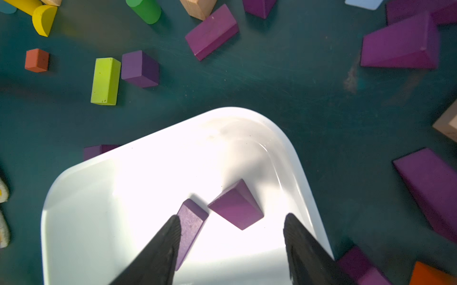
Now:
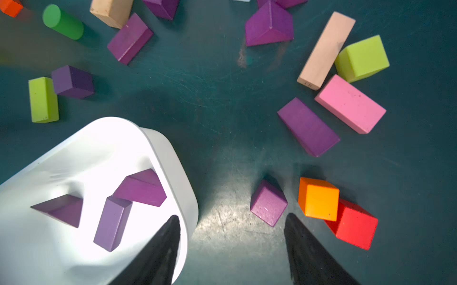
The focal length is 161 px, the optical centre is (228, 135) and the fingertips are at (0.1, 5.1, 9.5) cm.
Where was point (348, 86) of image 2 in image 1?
out of view
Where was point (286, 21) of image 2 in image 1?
[433, 44]
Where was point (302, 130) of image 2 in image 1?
[441, 201]
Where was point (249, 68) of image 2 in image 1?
[360, 95]
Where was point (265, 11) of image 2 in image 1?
[415, 25]
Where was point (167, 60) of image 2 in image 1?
[249, 64]
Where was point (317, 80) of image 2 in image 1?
out of view
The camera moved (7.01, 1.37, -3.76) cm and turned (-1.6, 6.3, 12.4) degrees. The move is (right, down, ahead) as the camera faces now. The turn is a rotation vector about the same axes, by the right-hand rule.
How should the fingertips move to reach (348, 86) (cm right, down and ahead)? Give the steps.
Same point in image 1: out of view, so can't triangulate
Depth by eye ≈ 16.8 cm
Right of the camera ≈ 12.6 cm
Down from the camera ≈ -4.8 cm
From the fingertips = (right, down, depth) - fingertips = (12.6, -4.8, 16.8) - (0.1, 5.1, 9.5) = (12.5, -9.9, 7.3) cm
Between the fingers? no
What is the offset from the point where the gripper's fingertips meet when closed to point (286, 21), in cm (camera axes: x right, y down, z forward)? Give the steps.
Same point in image 1: (433, 44)
Lens distortion: small
With the camera's turn undone = (433, 44) rotated by (1.6, -6.3, -12.4) degrees = (374, 12)
Shift in x = 374 - 286 = 88 px
Pixels from centre = 374 - 228 = 146 px
Depth = (focal length * move right - pixels from centre * move ahead) / shift = (161 * 7.01 - 146 * (-3.76)) / 88 = (1128.61 - (-548.96)) / 88 = 1677.57 / 88 = 19.1 cm
Right of the camera ≈ 7.0 cm
Down from the camera ≈ -12.6 cm
From the fingertips = (right, down, depth) - fingertips = (7.0, -12.6, 19.1) - (0.1, 5.1, 9.5) = (6.9, -17.7, 9.6) cm
Between the fingers? no
